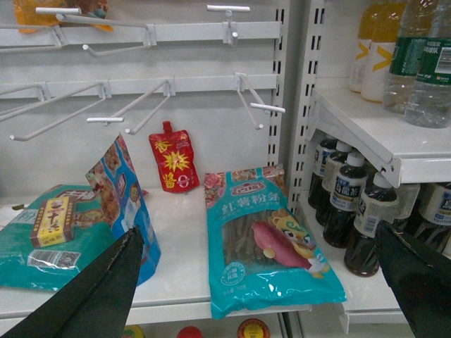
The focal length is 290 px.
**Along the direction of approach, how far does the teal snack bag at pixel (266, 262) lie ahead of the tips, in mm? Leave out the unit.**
247

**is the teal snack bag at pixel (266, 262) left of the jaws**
No

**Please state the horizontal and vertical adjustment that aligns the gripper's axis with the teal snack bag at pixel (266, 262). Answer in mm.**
right 50; down 280

